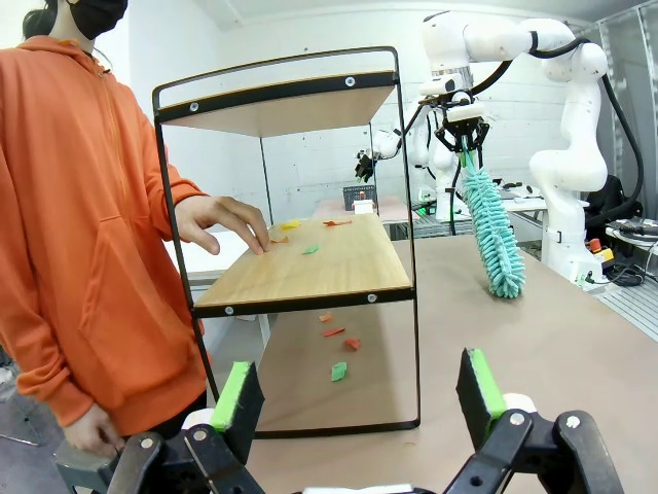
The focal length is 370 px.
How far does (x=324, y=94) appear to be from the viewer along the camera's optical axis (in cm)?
27.7

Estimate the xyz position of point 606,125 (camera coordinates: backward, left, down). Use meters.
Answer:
(-2.709, -2.642, -1.217)

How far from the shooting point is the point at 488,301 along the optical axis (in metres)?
0.631

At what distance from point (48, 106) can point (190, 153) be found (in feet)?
7.717

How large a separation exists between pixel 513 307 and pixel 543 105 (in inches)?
145.46

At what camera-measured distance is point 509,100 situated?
327.3cm

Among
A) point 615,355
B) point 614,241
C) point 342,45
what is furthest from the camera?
point 342,45

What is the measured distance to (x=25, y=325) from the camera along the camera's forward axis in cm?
33.0

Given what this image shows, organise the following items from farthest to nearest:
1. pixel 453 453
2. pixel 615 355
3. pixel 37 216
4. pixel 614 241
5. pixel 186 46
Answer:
pixel 186 46 > pixel 614 241 > pixel 615 355 > pixel 37 216 > pixel 453 453

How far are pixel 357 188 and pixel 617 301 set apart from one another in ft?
5.418

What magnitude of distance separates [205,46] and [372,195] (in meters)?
2.027

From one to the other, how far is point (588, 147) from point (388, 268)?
791 mm

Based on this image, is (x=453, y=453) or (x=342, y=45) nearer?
(x=453, y=453)

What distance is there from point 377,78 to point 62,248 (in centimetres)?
39.3

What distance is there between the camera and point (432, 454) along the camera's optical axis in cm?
31.3

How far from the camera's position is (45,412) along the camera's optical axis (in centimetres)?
149.0

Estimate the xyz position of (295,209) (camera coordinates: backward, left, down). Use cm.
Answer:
(-359.7, 32.7, -42.0)

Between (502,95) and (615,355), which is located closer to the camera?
(615,355)

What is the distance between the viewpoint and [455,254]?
0.913 metres

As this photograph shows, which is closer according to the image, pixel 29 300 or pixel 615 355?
pixel 29 300

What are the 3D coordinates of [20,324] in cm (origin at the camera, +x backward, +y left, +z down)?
(-32.4, 36.3, 8.4)

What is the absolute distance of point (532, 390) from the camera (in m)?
0.376

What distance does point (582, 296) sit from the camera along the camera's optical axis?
579mm
